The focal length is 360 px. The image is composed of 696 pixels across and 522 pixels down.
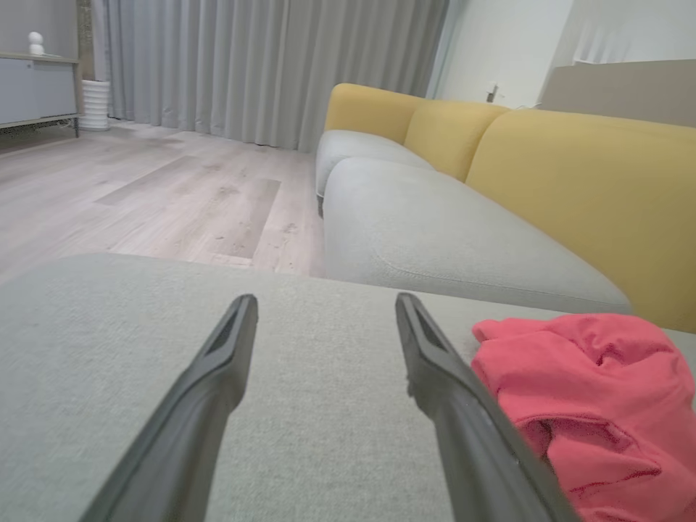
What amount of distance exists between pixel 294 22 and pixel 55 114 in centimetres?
203.6

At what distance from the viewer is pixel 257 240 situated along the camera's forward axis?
1.401 metres

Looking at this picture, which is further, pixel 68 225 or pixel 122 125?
pixel 122 125

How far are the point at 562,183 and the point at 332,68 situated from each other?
2.768 metres

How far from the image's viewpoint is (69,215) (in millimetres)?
1255

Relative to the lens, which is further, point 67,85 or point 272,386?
point 67,85

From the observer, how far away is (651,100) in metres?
1.167

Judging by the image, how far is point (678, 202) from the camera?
72.4cm

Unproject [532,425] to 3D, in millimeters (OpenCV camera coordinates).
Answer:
(122, 109, 236)

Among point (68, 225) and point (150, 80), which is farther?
point (150, 80)

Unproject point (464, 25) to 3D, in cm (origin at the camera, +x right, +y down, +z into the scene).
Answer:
(87.7, -178.1, 277.7)

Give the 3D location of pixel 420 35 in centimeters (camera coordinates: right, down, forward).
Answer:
(63.2, -198.5, 322.3)

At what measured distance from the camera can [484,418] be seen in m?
0.068

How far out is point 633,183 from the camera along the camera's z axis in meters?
0.829

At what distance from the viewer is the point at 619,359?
256mm

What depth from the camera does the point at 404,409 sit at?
0.261 meters

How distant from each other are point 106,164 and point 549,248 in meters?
2.149

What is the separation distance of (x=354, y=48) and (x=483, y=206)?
277.3cm

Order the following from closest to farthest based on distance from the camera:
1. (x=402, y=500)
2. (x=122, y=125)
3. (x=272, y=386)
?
(x=402, y=500)
(x=272, y=386)
(x=122, y=125)

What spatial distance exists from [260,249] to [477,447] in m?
1.318

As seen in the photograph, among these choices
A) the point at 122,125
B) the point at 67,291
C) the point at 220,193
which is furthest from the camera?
the point at 122,125

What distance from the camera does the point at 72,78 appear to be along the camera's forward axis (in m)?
2.144

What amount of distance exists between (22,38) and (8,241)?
1.942m
